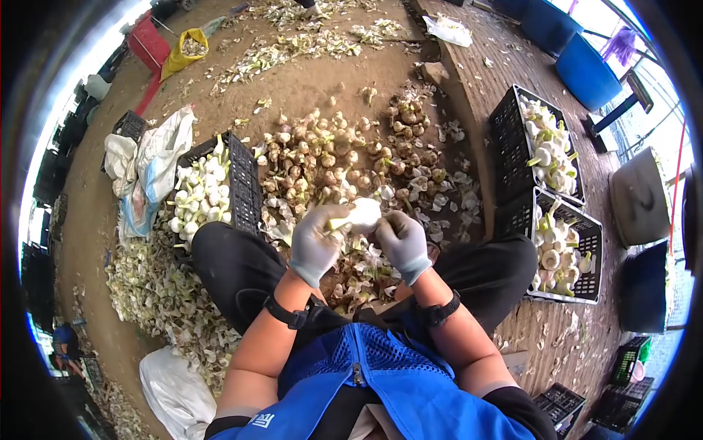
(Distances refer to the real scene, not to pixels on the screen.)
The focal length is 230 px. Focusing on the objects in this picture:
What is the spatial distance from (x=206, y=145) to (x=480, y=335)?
3.227ft

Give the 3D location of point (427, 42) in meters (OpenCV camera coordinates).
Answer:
(0.459, -1.178, 1.086)

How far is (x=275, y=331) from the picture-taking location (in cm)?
30.9

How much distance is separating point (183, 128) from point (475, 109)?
140.7 cm

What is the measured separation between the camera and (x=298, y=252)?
12.86 inches

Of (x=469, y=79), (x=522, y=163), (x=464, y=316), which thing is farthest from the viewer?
(x=469, y=79)

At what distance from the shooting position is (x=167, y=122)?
819mm

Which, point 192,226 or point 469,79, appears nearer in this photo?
point 192,226

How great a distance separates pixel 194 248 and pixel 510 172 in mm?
944

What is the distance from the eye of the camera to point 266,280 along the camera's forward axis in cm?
41.4

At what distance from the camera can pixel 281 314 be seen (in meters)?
0.32

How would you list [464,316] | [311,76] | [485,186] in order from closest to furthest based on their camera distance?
1. [464,316]
2. [485,186]
3. [311,76]

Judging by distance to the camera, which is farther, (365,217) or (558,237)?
(558,237)

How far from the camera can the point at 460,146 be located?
90.3 centimetres

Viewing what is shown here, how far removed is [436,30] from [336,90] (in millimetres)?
756

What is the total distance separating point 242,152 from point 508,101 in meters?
1.06

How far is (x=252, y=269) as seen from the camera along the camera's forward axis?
40.0 cm

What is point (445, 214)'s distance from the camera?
0.81 metres

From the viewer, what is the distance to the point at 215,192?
0.60 metres

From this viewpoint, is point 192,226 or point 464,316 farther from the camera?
point 192,226

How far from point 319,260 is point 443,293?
0.673 ft

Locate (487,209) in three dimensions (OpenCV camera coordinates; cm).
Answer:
(48.0, -4.5, 73.4)

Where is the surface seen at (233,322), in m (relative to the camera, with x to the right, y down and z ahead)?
(-0.256, 0.207, 0.376)
